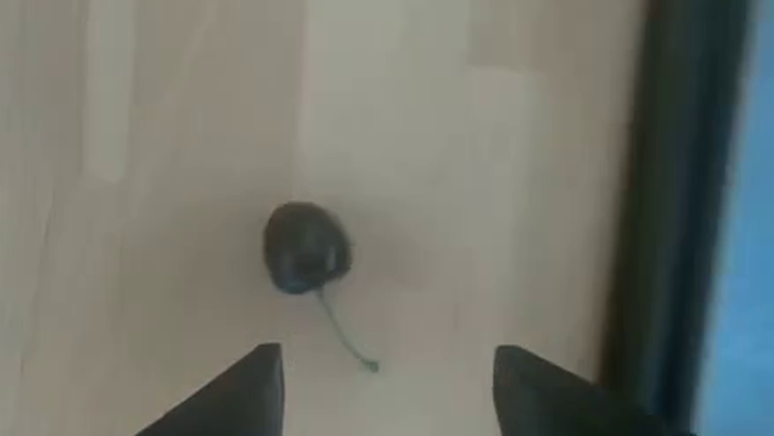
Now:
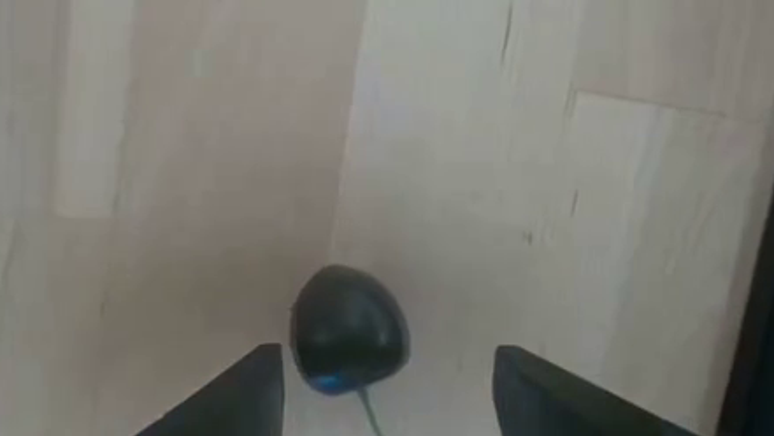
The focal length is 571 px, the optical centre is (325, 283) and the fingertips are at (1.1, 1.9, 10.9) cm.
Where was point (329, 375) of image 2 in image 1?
[294, 280]
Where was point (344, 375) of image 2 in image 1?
[306, 279]
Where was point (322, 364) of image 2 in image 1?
[288, 273]
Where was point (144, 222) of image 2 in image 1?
[150, 180]
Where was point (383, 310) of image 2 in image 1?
[332, 230]
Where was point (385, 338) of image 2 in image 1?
[334, 249]
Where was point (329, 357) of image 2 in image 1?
[293, 267]
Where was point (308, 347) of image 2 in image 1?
[276, 261]
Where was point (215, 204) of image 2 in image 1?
[201, 165]
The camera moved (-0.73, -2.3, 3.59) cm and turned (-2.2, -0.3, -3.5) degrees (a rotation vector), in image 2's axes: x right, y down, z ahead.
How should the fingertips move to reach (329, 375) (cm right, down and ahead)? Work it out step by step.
Match in image 1: (294, 280)
Lens distortion: small
Without the rotation = (294, 280) rotated by (2.2, 0.3, 3.5) degrees = (298, 256)
Shift in y = 256 - 375 = -119 px
Pixels from centre = 256 - 283 = -27 px
Depth = (focal length * move down - pixels from centre * move ahead) / shift = (571 * (-2.3) - (-27) * 3.59) / (-119) = (-1313.3 - (-96.93)) / (-119) = -1216.37 / (-119) = 10.2 cm
Right of the camera = (x - centre x) * depth / focal length = (329 - 325) * 10.2 / 571 = 0.1 cm
Down from the camera = (y - centre y) * depth / focal length = (375 - 283) * 10.2 / 571 = 1.6 cm
From the fingertips = (right, down, depth) - fingertips = (0.1, 1.6, 10.2) - (1.1, 1.9, 10.9) = (-1.0, -0.3, -0.7) cm
Would the fingertips close on that exact spot? yes
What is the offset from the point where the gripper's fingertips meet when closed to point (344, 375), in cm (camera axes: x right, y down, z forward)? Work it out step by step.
Match in image 1: (306, 279)
Lens distortion: small
Without the rotation = (306, 279) rotated by (2.2, 0.3, 3.5) degrees = (310, 256)
Shift in y = 256 - 375 = -119 px
Pixels from centre = 256 - 283 = -27 px
Depth = (focal length * move down - pixels from centre * move ahead) / shift = (571 * (-2.3) - (-27) * 3.59) / (-119) = (-1313.3 - (-96.93)) / (-119) = -1216.37 / (-119) = 10.2 cm
Right of the camera = (x - centre x) * depth / focal length = (344 - 325) * 10.2 / 571 = 0.3 cm
Down from the camera = (y - centre y) * depth / focal length = (375 - 283) * 10.2 / 571 = 1.6 cm
From the fingertips = (right, down, depth) - fingertips = (0.3, 1.6, 10.2) - (1.1, 1.9, 10.9) = (-0.8, -0.3, -0.7) cm
Would the fingertips close on that exact spot? yes
